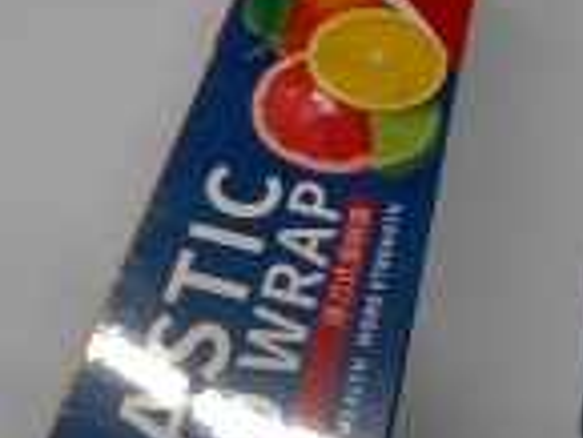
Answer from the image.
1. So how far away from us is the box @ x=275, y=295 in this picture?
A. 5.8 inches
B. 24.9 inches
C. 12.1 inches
A.
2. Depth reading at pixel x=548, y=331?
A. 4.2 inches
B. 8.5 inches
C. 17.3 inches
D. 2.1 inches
B.
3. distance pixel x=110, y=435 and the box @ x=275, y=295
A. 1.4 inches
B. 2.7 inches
A.
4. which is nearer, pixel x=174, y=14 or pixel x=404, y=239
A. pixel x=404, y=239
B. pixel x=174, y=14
A.
